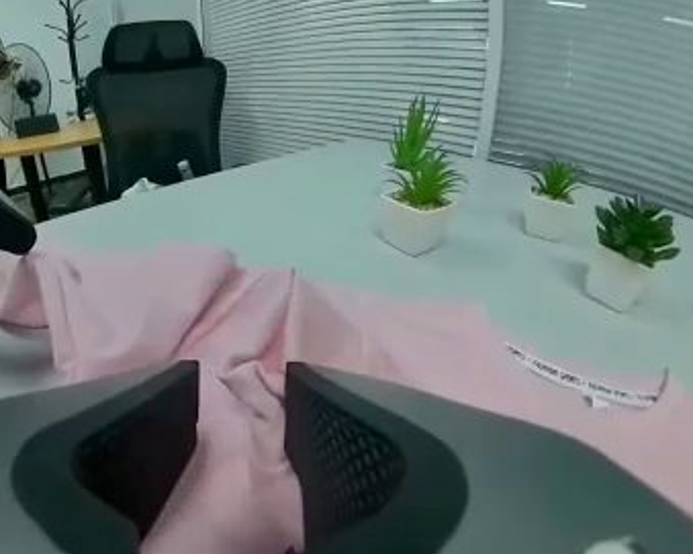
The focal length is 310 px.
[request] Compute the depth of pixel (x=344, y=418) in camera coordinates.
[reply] ~3.3 inches
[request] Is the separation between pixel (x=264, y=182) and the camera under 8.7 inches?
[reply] no
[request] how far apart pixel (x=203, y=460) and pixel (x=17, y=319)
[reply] ~6.6 inches
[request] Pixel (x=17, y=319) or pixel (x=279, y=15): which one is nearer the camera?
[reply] pixel (x=17, y=319)
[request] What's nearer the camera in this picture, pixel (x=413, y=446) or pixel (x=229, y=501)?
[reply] pixel (x=413, y=446)
